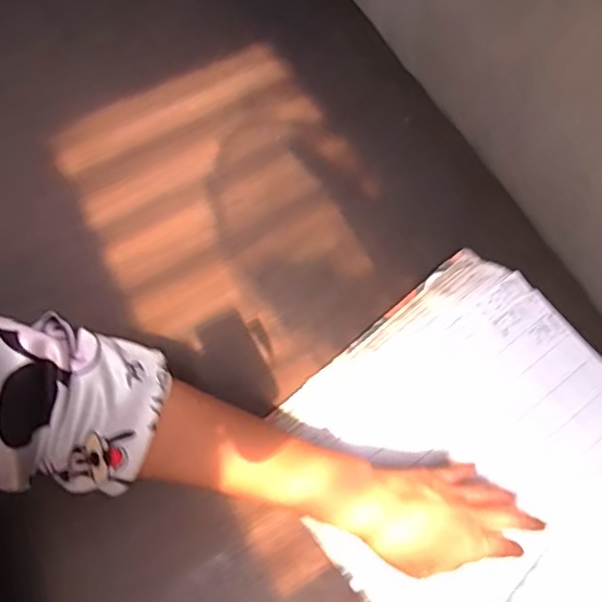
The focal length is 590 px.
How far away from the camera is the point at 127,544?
22.20 inches

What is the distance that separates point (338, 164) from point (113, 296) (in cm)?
29.2

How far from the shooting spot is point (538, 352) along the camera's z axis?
589mm

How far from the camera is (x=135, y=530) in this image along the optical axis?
567 millimetres

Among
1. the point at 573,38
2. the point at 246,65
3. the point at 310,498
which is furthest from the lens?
the point at 246,65

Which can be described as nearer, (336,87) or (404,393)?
(404,393)

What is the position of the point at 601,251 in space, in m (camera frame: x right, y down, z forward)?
(0.308, -0.052, 0.603)

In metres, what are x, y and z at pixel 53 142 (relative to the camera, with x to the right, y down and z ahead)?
(-0.286, -0.184, 0.669)

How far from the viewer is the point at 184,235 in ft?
2.104

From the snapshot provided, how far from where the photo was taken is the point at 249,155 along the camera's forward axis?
672mm

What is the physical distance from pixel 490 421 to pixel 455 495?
0.146 metres

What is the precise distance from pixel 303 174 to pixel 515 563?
0.439 m

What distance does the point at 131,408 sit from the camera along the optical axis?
0.334m

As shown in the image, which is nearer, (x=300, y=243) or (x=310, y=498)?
(x=310, y=498)

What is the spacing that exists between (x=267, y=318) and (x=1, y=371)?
34.7 cm

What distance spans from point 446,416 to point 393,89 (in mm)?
398

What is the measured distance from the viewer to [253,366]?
601 millimetres

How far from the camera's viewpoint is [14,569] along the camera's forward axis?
542mm

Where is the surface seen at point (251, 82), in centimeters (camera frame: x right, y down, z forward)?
(-6.0, -26.6, 69.5)

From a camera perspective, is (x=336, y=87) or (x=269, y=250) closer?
(x=269, y=250)

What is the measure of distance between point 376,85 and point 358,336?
0.327 meters

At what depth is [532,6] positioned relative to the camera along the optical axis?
1.738 ft

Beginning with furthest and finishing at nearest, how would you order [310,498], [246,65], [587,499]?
[246,65]
[587,499]
[310,498]
